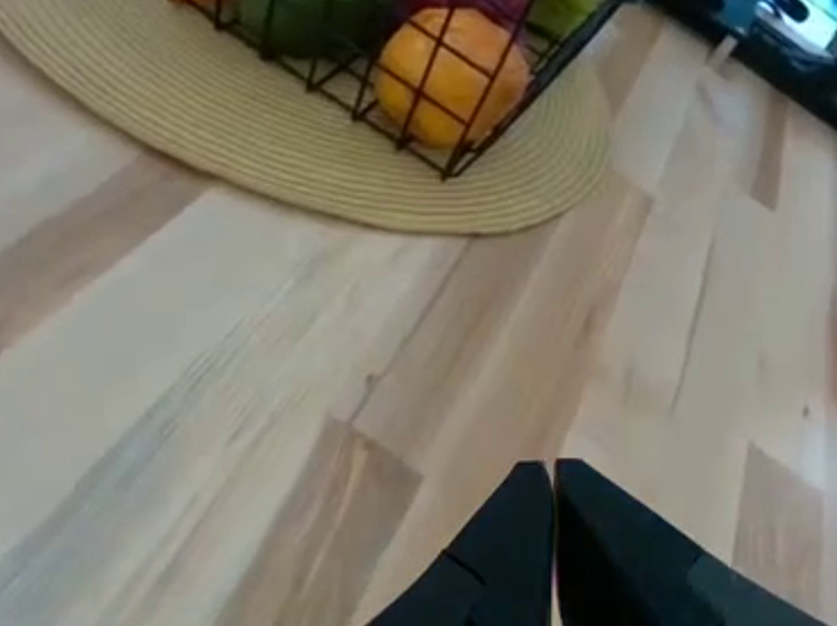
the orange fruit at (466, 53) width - 6.8cm
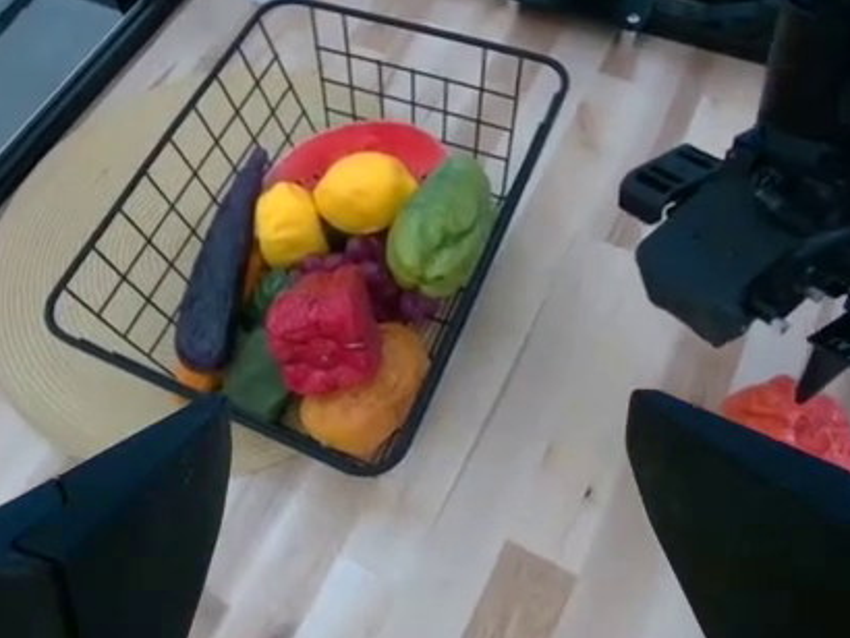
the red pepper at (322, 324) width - 6.1cm
